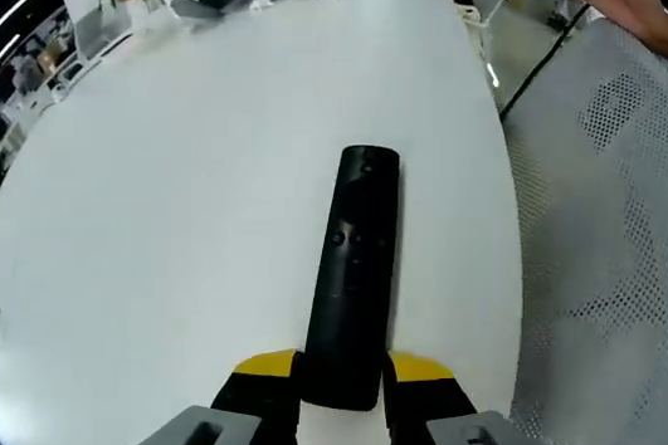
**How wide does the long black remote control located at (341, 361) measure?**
3 centimeters

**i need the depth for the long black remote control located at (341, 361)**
10 centimeters

